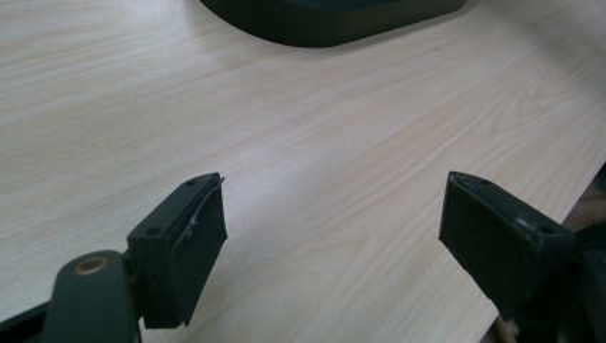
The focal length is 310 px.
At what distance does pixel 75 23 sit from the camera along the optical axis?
162mm

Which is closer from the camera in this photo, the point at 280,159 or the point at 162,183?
the point at 162,183

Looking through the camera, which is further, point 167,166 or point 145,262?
point 167,166

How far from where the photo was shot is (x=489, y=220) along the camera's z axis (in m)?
0.079

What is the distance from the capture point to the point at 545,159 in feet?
0.732

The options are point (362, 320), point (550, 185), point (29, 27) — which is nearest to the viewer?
point (362, 320)

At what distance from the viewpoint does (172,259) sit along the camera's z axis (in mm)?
65

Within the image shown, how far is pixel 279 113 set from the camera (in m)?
0.173

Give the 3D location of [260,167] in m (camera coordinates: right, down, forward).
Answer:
(-0.020, -0.001, 0.154)

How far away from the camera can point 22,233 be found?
0.372 ft

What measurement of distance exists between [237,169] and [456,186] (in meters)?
0.097

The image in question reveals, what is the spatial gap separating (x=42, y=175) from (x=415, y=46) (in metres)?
0.248

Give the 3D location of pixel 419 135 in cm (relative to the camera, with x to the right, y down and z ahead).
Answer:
(7.5, -2.3, 19.7)

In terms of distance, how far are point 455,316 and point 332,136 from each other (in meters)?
0.109

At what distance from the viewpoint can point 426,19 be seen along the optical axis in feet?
0.874

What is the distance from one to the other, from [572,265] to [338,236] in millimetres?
93

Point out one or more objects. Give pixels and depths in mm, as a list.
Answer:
- table (300, 143): 168 mm

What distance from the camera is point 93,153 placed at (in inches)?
5.28
